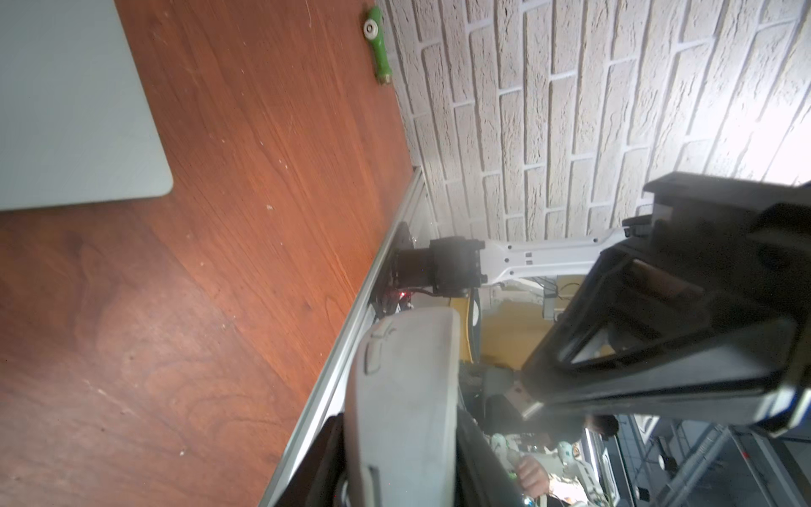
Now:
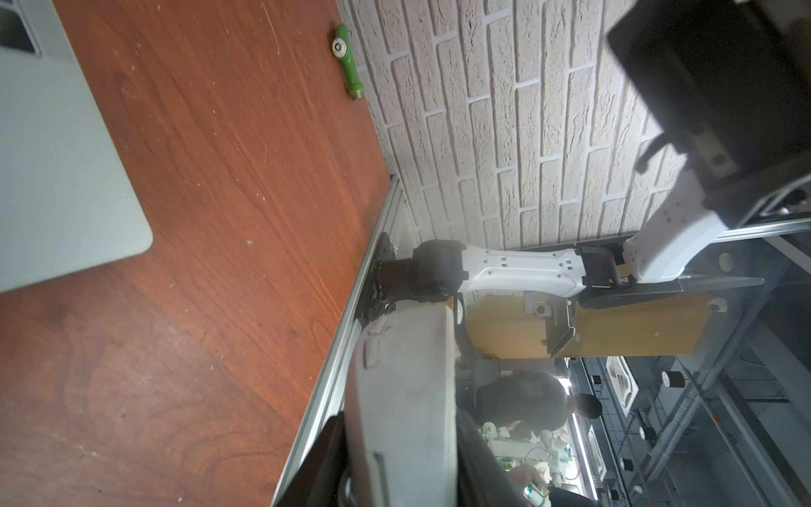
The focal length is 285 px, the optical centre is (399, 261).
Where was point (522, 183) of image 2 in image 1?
[550, 182]
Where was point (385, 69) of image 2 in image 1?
[415, 57]
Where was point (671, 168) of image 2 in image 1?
[716, 173]
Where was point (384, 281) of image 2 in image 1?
[401, 269]
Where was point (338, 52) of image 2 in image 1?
[370, 34]
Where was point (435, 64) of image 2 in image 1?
[466, 53]
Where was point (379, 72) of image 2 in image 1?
[409, 60]
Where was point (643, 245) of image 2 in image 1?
moved
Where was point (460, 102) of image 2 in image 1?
[490, 93]
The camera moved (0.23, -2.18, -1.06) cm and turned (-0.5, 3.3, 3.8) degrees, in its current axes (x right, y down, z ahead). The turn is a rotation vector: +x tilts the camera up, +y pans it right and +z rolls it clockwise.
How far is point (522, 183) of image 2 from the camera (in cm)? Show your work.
Same point in image 1: (550, 182)
Lens distortion: small
Without the rotation = (550, 182) rotated by (0.5, -3.3, -3.8) degrees = (525, 172)
Disparity in y = 172 - 183 = -11 px
Pixels from centre = 172 - 261 = -89 px
Depth = (focal length × move down - pixels from centre × move ahead) / disparity = (285 × (-2.18) - (-89) × (-1.06)) / (-11) = (-621.3 - 94.34) / (-11) = -715.64 / (-11) = 65.1 cm
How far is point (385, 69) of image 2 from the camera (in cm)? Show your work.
Same point in image 1: (415, 57)
Lens distortion: small, but non-square pixels can throw off triangulation
Estimated depth ≈ 55.9 cm
